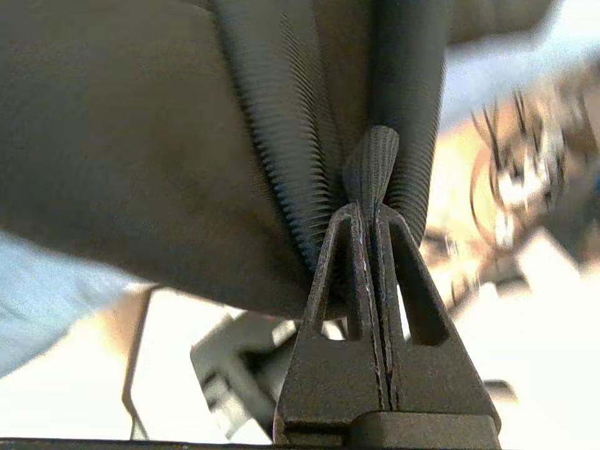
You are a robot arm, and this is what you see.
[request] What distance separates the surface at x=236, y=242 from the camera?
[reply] 16.8 centimeters
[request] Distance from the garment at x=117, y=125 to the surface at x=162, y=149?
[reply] 2.2 centimeters
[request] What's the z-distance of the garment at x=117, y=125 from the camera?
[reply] 18.0 centimeters
